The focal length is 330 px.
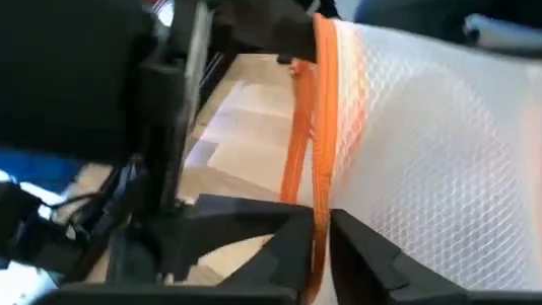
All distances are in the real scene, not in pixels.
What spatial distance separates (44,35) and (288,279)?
0.098 metres

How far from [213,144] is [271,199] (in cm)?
13.3

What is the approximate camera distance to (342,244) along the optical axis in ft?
0.265

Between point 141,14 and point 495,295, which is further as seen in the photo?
point 141,14

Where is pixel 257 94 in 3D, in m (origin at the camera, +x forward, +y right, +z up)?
(0.435, -0.017, 0.075)

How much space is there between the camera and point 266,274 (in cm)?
6.2

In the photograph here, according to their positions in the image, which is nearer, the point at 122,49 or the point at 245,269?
the point at 245,269

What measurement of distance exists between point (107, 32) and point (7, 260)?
370mm

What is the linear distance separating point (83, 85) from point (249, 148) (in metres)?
0.284

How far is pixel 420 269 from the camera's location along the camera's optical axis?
6.2 centimetres

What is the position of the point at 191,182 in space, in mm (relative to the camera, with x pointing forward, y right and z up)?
(406, -96, -37)

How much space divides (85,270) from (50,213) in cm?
8.0

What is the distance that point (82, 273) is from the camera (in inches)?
16.04

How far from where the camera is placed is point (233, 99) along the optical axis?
45.5 centimetres

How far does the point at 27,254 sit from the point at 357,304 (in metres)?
0.417

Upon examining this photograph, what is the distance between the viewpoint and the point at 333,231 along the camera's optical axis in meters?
0.089

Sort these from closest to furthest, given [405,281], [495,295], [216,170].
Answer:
[495,295] < [405,281] < [216,170]

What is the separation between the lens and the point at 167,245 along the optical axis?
0.150 meters

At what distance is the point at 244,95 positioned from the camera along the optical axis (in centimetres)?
44.9

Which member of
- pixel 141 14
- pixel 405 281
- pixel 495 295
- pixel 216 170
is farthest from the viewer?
pixel 216 170

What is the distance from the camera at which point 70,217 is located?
1.376 feet

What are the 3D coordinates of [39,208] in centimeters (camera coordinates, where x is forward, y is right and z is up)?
(38.5, -26.3, -6.4)

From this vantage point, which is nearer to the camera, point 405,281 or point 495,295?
point 495,295
